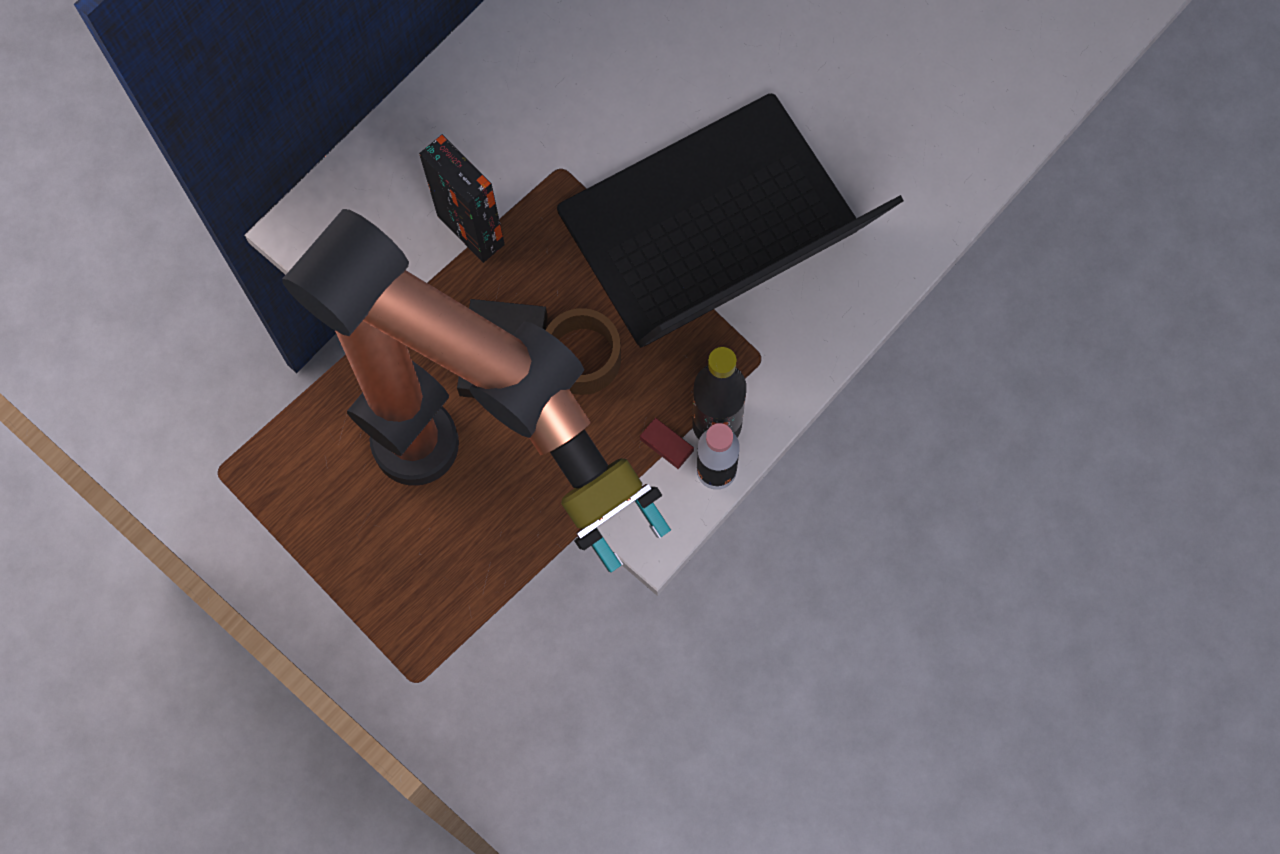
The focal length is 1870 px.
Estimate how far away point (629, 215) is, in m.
2.314
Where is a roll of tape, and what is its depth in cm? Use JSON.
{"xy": [599, 326], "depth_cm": 225.6}
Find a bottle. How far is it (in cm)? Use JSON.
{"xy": [719, 394], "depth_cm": 207.7}
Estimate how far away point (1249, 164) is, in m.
3.047
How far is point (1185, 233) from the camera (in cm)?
301.3
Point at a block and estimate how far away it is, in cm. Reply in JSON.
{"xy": [666, 443], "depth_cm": 221.9}
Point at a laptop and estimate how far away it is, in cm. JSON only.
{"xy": [709, 219], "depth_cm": 231.1}
